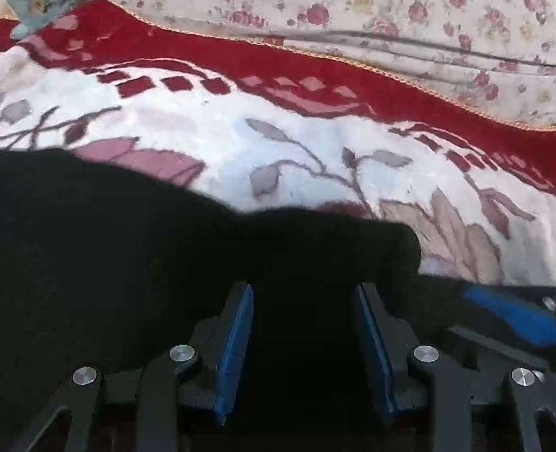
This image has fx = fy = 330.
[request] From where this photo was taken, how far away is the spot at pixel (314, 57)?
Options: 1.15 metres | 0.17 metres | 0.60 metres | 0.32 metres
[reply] 0.32 metres
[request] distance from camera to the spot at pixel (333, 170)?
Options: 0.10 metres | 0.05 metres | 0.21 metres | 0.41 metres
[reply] 0.21 metres
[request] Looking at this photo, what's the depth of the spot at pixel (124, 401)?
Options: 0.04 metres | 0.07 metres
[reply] 0.07 metres
